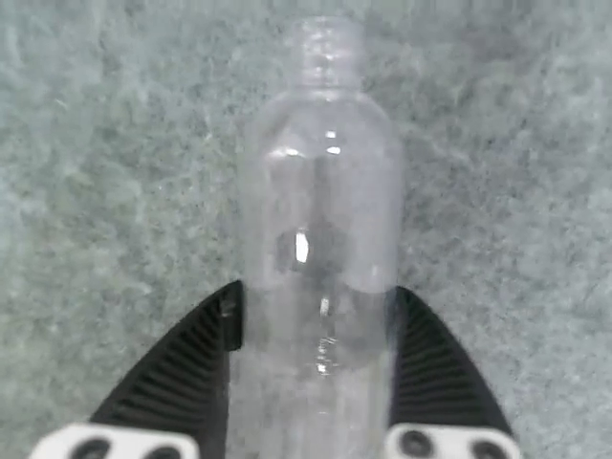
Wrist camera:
Range to pixel (412, 25)?
=> 12.9cm
Pixel (594, 434) vs pixel (575, 27), which is nearer the lens?
=> pixel (575, 27)
how far away is pixel (230, 101) from the camera in this shot
=> 12.7cm
How far do you reckon pixel (46, 197) is from pixel (32, 14)?
=> 5.0cm
What's the z-distance of pixel (530, 72) from the camera?
=> 13.8cm
Pixel (32, 14) — depth?
=> 11.5cm
